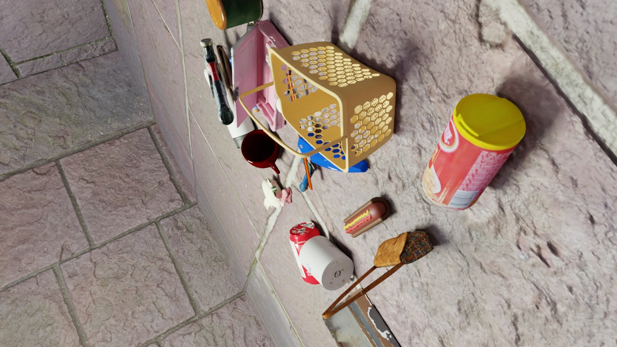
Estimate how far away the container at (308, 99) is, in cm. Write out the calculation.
Opposite edges: (268, 61), (393, 132)
Physical size ≈ 20.0 cm
Size in pixels = sqrt((393 - 268)^2 + (132 - 61)^2) = 144 px
Focal length ≈ 440 px
Distance from the camera = focal length * physical size / size in pixels = 440 * 20.0 / 144 = 61.1 cm
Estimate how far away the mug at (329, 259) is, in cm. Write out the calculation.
Opposite edges: (306, 242), (347, 283)
Physical size ≈ 13.0 cm
Size in pixels = sqrt((347 - 306)^2 + (283 - 242)^2) = 58 px
Distance from the camera = focal length * physical size / size in pixels = 440 * 13.0 / 58 = 98.6 cm
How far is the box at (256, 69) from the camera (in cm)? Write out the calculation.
Opposite edges: (274, 26), (269, 127)
Physical size ≈ 20.1 cm
Size in pixels = sqrt((274 - 269)^2 + (127 - 26)^2) = 101 px
Distance from the camera = focal length * physical size / size in pixels = 440 * 20.1 / 101 = 87.6 cm
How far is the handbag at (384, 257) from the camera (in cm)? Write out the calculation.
Opposite edges: (322, 315), (431, 244)
Physical size ≈ 18.9 cm
Size in pixels = sqrt((431 - 322)^2 + (315 - 244)^2) = 130 px
Distance from the camera = focal length * physical size / size in pixels = 440 * 18.9 / 130 = 64.0 cm
